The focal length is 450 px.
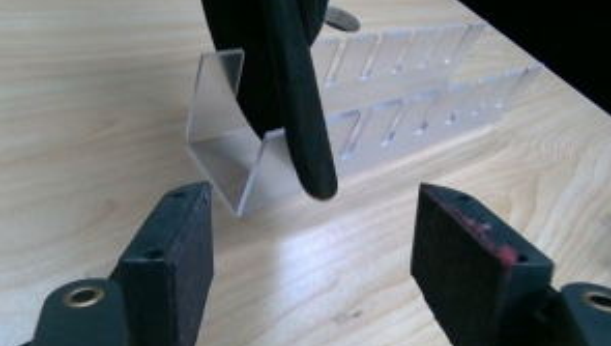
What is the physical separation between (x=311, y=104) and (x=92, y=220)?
0.451 ft

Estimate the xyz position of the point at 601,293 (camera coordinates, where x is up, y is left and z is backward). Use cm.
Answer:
(-1.8, -4.4, -6.9)

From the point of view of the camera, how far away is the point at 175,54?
0.346 meters

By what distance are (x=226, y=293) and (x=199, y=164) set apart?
0.288 ft

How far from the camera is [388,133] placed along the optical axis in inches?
11.91

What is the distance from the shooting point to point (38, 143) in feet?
0.809

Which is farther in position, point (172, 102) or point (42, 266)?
point (172, 102)

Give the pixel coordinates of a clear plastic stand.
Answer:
[230,135]

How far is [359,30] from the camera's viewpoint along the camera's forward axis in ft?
1.610

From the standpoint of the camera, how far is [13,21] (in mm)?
309

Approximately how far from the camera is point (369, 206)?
30.5cm

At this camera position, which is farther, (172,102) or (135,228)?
(172,102)

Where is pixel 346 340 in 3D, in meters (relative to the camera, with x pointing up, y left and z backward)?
(-0.087, -0.021, -0.232)

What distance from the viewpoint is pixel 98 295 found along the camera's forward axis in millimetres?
65

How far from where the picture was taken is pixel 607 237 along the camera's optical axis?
0.377 metres

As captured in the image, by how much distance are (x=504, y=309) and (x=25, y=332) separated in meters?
0.190

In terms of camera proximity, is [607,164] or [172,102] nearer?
[172,102]

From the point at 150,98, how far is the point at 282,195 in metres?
0.117
